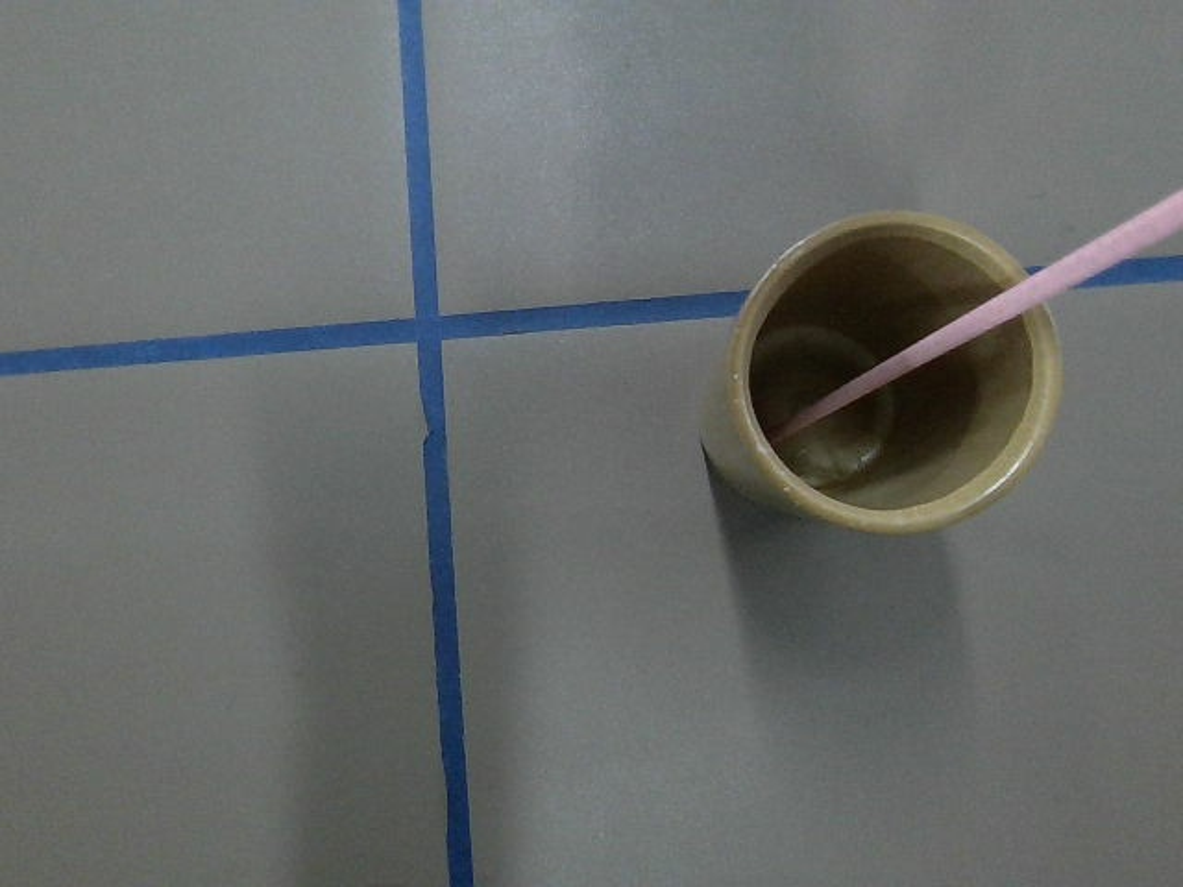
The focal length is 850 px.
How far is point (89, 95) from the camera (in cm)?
36.7
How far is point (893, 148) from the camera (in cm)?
34.7
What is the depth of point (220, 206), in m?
0.362
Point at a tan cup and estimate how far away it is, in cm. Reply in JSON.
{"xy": [926, 451], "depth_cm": 28.4}
